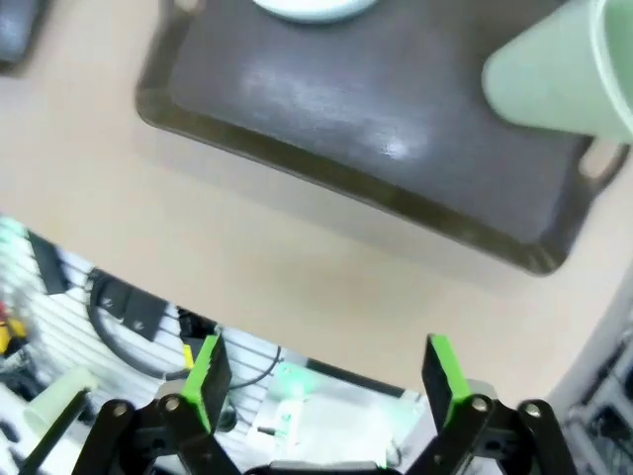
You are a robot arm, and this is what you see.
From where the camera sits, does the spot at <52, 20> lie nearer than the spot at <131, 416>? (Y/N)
N
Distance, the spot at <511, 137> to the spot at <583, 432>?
around 1.843 meters
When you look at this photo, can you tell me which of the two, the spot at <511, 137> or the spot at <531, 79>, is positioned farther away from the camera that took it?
the spot at <511, 137>
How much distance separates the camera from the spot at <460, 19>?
around 0.235 meters
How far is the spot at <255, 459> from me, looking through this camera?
around 0.576 meters
